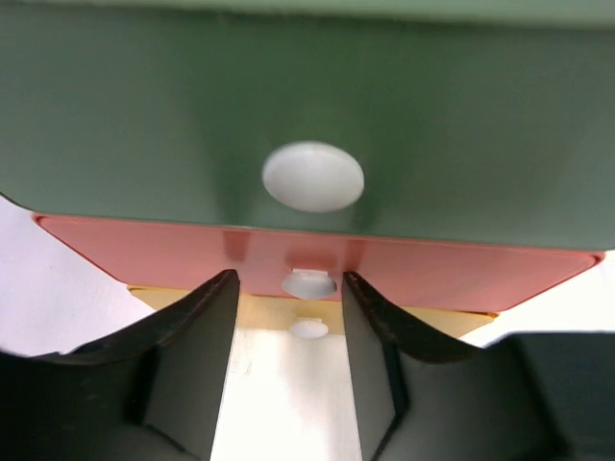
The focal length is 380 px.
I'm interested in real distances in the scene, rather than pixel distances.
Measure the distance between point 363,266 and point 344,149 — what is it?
0.214 ft

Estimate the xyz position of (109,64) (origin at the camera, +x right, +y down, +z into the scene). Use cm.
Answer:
(-3.8, -3.4, 7.3)

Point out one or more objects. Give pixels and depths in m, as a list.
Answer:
- white knob (314, 177): 0.090 m

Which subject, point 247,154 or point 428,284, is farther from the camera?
point 428,284

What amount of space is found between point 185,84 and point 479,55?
0.056 metres

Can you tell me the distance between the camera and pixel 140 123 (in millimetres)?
86

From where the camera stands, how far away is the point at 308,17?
62 millimetres

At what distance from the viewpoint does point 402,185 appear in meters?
0.099

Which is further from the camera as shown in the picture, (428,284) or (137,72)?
(428,284)

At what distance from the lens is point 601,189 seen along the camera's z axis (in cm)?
9.4

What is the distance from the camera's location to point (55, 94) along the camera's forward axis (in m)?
0.081

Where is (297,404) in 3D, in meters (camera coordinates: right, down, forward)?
(-0.004, 0.102, 0.225)

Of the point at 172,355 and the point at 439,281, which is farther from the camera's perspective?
the point at 439,281

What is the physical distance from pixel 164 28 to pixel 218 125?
2.3 cm

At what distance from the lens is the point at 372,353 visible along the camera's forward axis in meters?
0.085

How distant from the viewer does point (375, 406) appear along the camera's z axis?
0.272 ft

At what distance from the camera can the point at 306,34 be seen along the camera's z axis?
64mm

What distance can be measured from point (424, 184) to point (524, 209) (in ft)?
0.105
